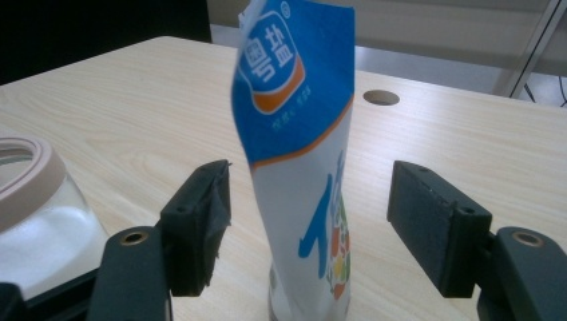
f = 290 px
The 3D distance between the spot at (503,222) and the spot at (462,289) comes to 20.9 cm.
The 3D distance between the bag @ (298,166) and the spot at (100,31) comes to 112.6 cm.
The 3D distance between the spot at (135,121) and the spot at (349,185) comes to 28.3 cm.
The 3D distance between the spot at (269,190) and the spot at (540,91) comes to 171.4 cm.
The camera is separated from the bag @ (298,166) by 7.8 cm.
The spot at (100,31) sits 93.7 cm from the camera.
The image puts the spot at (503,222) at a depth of 23.6 cm.
